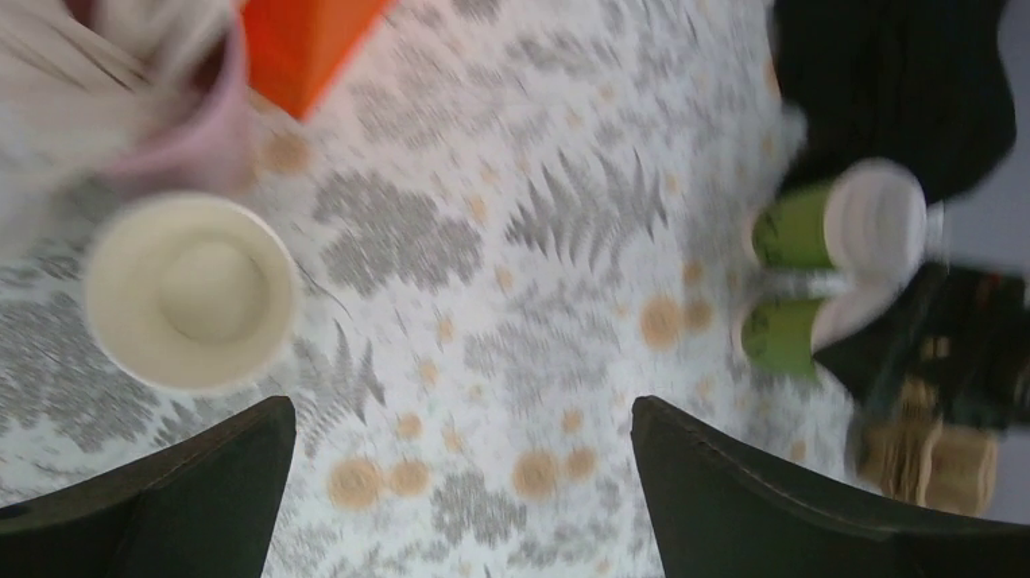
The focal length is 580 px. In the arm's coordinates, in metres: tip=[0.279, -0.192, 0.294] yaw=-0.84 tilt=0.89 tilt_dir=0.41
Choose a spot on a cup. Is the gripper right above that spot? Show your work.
Cup: at (192, 284)
Going straight down, the gripper lands at: (327, 337)
Error right in the picture ≈ -0.084 m
Error up in the picture ≈ 0.035 m
Picture right, in the arm's axes = (cos(yaw), sin(yaw)) = (cos(-0.84), sin(-0.84)) = (0.667, -0.745)
Picture up, in the arm's axes = (-sin(yaw), cos(yaw)) = (0.745, 0.667)
Move = error right * picture right + error up * picture up = -0.084 * (0.667, -0.745) + 0.035 * (0.745, 0.667) = (-0.030, 0.086) m
Target = tip + move = (0.279, -0.192) + (-0.030, 0.086) = (0.249, -0.106) m
Length of the move = sqrt((-0.030)^2 + 0.086^2) = 0.091 m
Lined up (within 0.02 m)? 0.091 >= 0.02, so no
